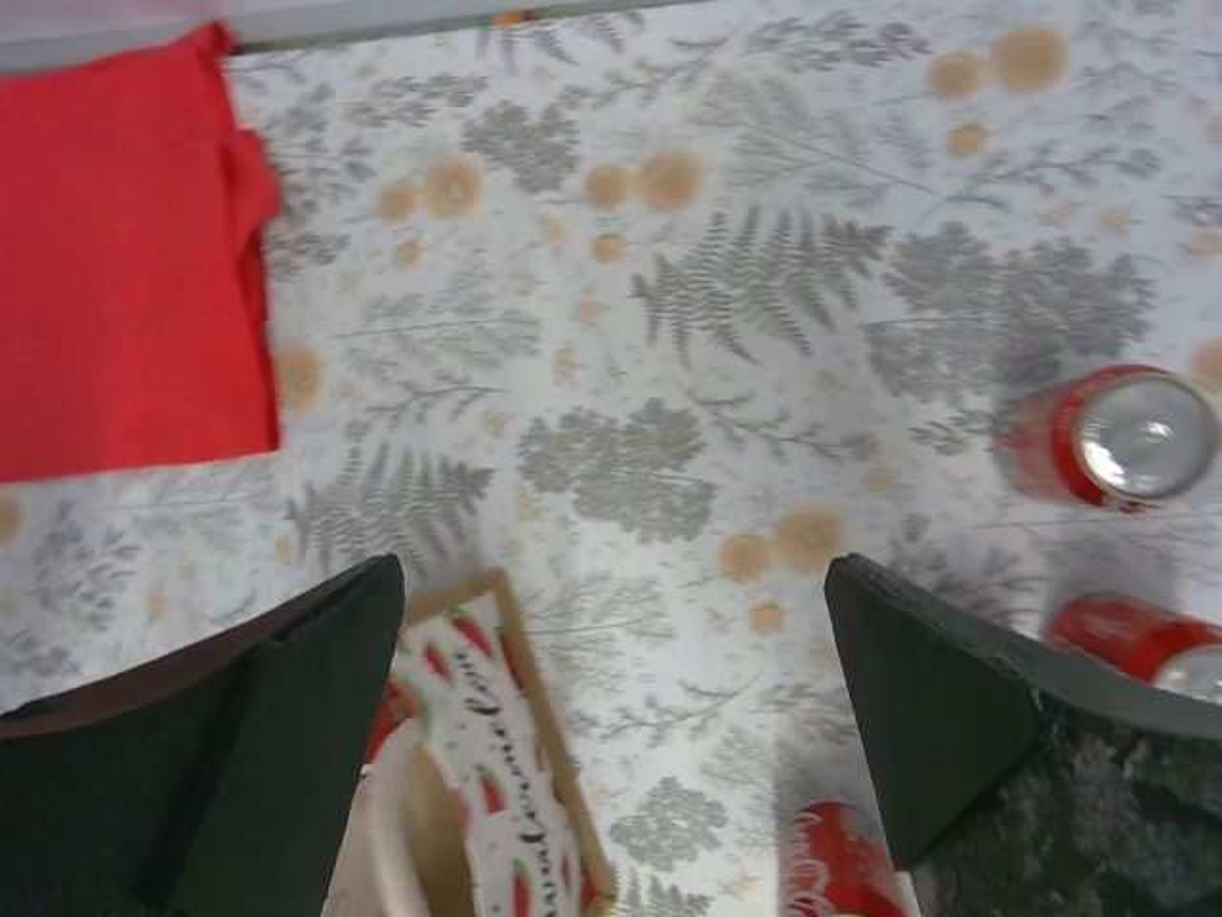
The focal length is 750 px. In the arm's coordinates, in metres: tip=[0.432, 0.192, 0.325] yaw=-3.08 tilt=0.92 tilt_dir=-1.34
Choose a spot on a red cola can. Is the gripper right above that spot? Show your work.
Red cola can: at (1121, 438)
Going straight down, the gripper lands at: (732, 512)
Error right in the picture ≈ 0.171 m
Error up in the picture ≈ 0.036 m
Picture right, in the arm's axes = (cos(yaw), sin(yaw)) = (cos(-3.08), sin(-3.08)) = (-0.998, -0.062)
Picture up, in the arm's axes = (-sin(yaw), cos(yaw)) = (0.062, -0.998)
Move = error right × picture right + error up × picture up = 0.171 × (-0.998, -0.062) + 0.036 × (0.062, -0.998) = (-0.168, -0.047) m
Target = tip + move = (0.432, 0.192) + (-0.168, -0.047) = (0.264, 0.145) m
Distance to move = √((-0.168)² + (-0.047)²) = 0.174 m
Lined up (within 0.02 m)? 0.174 ≥ 0.02, so no
